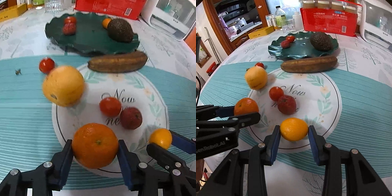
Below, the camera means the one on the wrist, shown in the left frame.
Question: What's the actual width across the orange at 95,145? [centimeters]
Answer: Approx. 4.4 cm

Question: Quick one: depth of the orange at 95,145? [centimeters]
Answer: Approx. 9.8 cm

